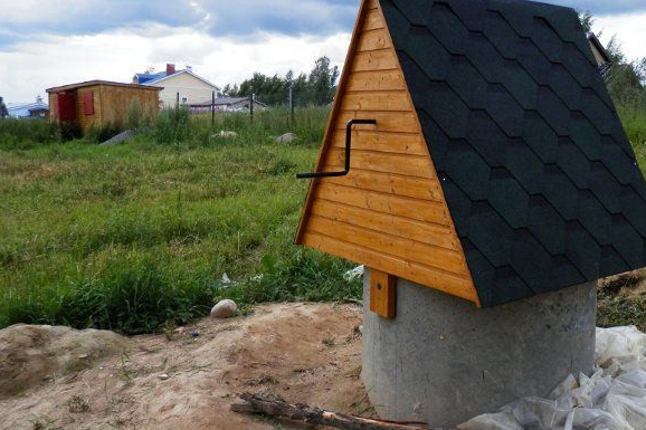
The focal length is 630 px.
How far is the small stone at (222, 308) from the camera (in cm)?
526.2
